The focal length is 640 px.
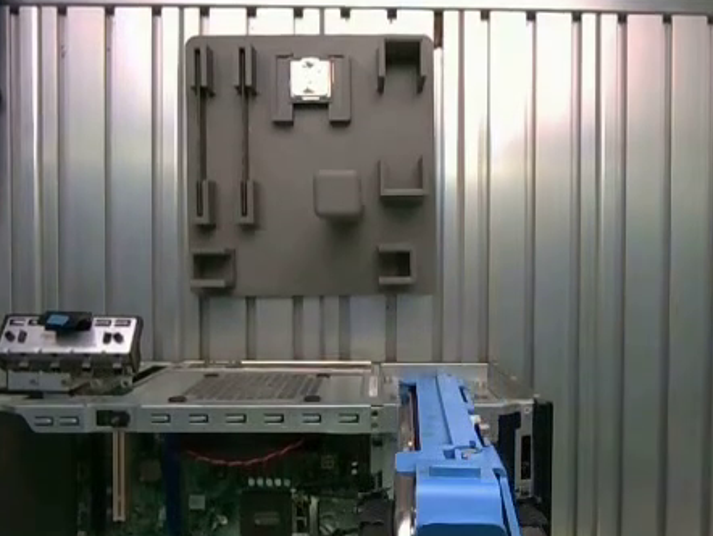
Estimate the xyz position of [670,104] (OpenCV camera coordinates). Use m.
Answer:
(0.273, -0.143, 0.539)

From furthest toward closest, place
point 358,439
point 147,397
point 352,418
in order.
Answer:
point 358,439 → point 147,397 → point 352,418

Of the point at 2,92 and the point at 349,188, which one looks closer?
the point at 349,188

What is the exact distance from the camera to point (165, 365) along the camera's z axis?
0.531m

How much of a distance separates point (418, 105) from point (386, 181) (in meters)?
0.071

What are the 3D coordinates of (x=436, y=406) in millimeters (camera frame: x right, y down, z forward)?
(25, 44, 200)

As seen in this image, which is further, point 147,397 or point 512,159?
point 512,159

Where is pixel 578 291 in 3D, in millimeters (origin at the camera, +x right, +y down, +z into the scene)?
(192, 20, 541)

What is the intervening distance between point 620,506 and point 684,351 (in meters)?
0.147

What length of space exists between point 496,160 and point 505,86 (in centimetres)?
6.4

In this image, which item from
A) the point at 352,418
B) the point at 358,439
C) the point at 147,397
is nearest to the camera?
the point at 352,418

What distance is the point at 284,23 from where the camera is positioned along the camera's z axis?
54.9 cm

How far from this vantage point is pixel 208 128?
54.0cm

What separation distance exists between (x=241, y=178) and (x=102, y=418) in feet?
0.764

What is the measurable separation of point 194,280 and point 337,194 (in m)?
0.167

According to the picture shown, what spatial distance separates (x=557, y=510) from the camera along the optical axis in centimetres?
54.1

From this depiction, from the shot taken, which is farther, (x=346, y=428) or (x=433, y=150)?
(x=433, y=150)

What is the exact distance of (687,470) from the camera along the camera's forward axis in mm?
537

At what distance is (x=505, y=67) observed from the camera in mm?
544

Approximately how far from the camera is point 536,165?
54.2 centimetres

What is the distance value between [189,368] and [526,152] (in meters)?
0.329

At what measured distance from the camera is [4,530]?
0.401 m

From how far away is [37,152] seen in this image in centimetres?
55.5
